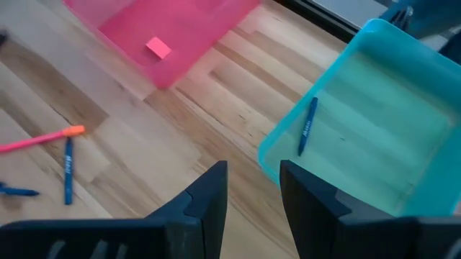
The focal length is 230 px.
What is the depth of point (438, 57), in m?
0.29
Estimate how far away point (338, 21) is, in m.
0.37
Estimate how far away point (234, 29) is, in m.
0.38
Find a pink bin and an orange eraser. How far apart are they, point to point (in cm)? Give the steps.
Pink bin: pixel (163, 32), depth ≈ 37.8 cm
Orange eraser: pixel (74, 130), depth ≈ 31.4 cm
Difference in the image plane ≈ 19.0 cm
Depth difference = 37.8 − 31.4 = 6.4 cm
Distance = √(difference in the image plane² + depth difference²) = √(19.0² + 6.4²) = 20.0 cm
